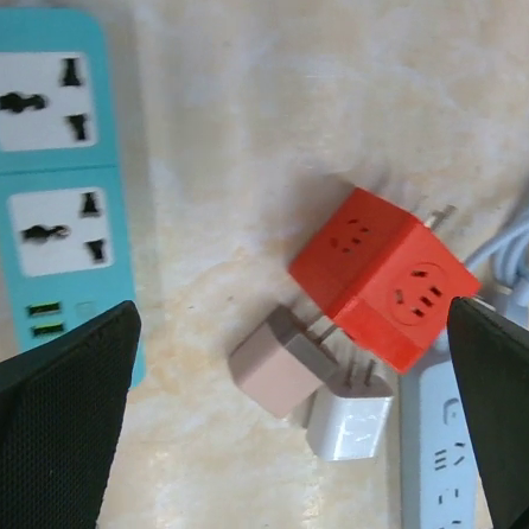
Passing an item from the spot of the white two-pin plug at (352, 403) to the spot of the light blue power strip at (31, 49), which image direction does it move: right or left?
left
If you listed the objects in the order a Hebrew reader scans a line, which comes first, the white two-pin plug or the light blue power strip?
the white two-pin plug
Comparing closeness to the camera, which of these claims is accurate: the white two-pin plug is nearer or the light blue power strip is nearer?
the light blue power strip is nearer
